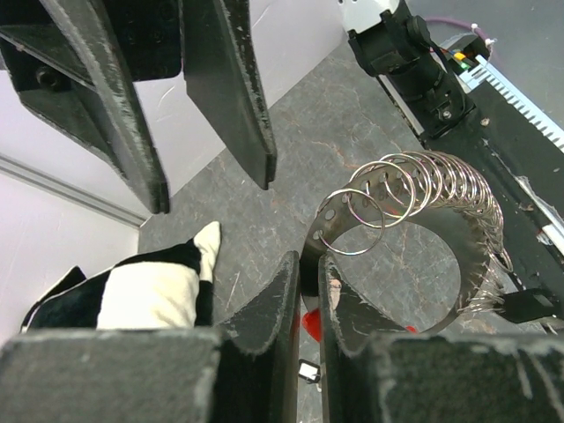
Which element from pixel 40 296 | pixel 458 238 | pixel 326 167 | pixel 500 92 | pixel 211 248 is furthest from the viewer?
pixel 40 296

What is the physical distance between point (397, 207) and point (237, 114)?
61 millimetres

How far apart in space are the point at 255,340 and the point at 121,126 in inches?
2.48

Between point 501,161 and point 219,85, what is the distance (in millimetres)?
407

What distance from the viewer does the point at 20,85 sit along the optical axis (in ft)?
0.449

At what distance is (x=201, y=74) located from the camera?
0.462ft

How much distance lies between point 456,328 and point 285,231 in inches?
12.55

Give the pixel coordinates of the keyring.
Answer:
(428,176)

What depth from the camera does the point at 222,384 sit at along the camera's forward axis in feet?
0.104

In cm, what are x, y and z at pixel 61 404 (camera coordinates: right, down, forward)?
(-1.7, 1.5, 3.1)

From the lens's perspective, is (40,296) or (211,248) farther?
(40,296)

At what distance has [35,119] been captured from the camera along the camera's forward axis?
829 millimetres

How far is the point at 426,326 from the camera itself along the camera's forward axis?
0.409 meters

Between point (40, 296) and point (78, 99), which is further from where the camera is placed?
point (40, 296)

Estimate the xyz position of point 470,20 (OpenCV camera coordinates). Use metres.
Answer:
(0.284, -0.288, 0.549)

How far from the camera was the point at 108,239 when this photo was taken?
0.985m

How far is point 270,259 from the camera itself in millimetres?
632

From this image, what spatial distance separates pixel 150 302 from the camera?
603 millimetres
